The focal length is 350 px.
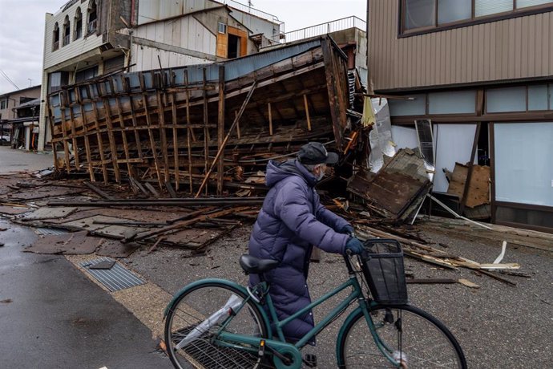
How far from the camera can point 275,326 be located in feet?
8.39

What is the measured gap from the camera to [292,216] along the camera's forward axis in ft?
7.87

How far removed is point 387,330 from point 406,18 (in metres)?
9.18

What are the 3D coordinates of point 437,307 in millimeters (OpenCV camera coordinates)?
(1864, 1420, 4094)

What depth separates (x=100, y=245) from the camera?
612cm

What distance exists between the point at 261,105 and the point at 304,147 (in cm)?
740

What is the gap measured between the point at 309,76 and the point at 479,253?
5.37 m

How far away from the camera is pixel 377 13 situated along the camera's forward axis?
9750 mm

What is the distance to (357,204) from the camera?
8.55 meters

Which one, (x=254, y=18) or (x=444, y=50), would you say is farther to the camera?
(x=254, y=18)

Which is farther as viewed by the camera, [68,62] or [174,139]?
[68,62]

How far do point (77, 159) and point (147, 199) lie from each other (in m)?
6.59

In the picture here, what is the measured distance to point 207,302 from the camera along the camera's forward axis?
2.86m

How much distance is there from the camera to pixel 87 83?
1273 centimetres

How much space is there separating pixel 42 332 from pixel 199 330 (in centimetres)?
174

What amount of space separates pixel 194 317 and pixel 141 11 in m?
20.4

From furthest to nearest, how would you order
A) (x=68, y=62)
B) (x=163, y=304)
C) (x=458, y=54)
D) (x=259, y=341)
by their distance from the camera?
(x=68, y=62) > (x=458, y=54) > (x=163, y=304) > (x=259, y=341)

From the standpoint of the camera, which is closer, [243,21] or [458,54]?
[458,54]

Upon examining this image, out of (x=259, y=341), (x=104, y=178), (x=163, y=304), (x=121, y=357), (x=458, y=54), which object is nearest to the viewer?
(x=259, y=341)

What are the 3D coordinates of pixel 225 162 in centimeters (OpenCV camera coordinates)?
(-146, -63, 1015)

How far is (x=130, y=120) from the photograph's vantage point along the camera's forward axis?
12039 millimetres

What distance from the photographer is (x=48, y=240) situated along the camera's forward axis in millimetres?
6273

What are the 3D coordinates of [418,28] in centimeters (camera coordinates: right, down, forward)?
(368, -403, 917)
